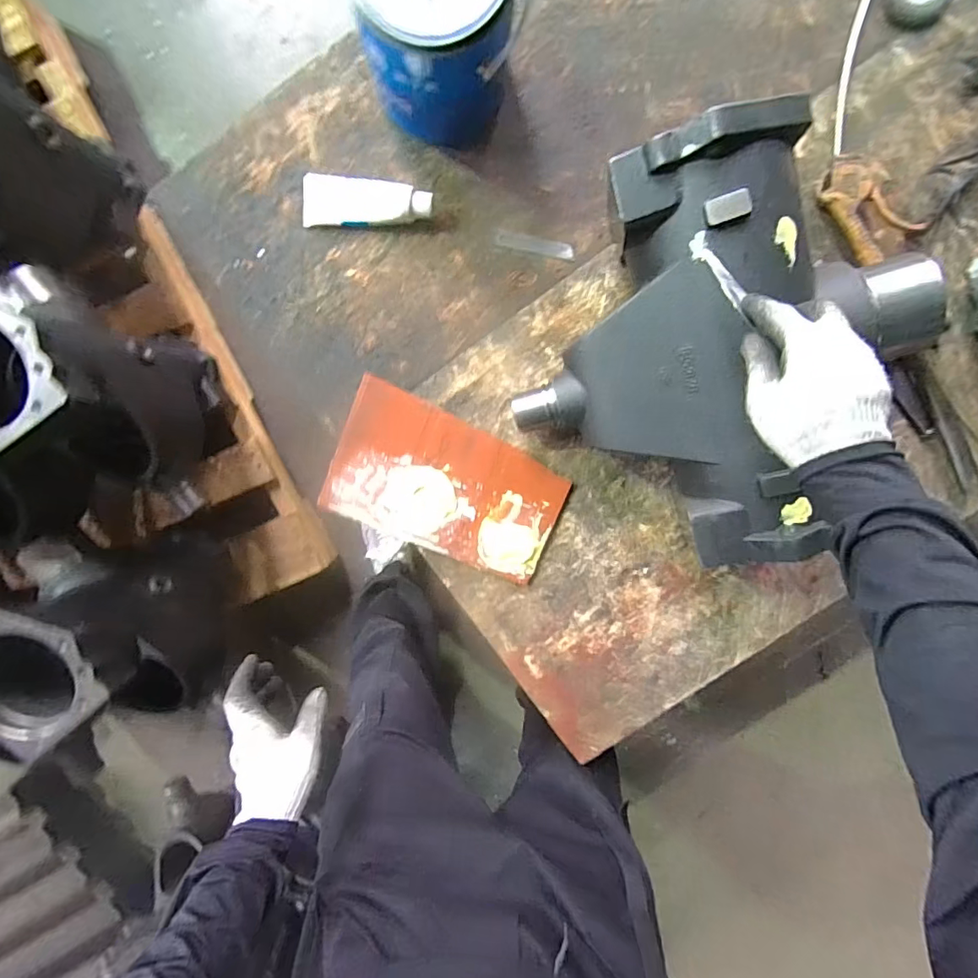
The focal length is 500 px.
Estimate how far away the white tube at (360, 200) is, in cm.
57.6
